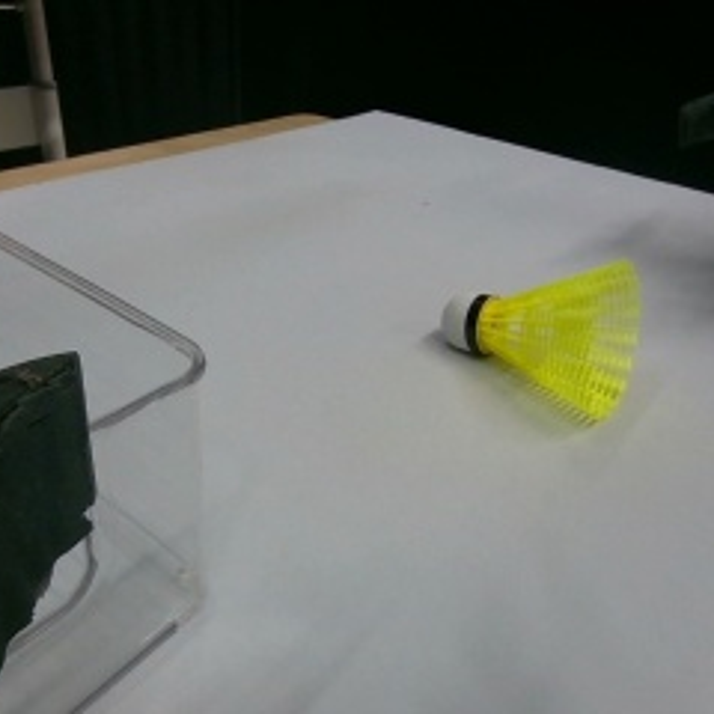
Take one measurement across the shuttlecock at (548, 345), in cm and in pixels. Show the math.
True size ~ 5.3 cm
Edges: (535, 288), (563, 410)
Apparent size = sqrt((563 - 535)**2 + (410 - 288)**2) = 125 px
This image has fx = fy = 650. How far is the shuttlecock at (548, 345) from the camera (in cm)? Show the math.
Depth = focal length * true size / apparent size = 650 * 5.3 / 125 = 27.6 cm
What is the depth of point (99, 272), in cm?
33.1
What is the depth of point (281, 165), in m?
0.52
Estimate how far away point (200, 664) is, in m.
0.16
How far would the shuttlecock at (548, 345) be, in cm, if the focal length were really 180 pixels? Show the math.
Depth = focal length * true size / apparent size = 180 * 5.3 / 125 = 7.6 cm
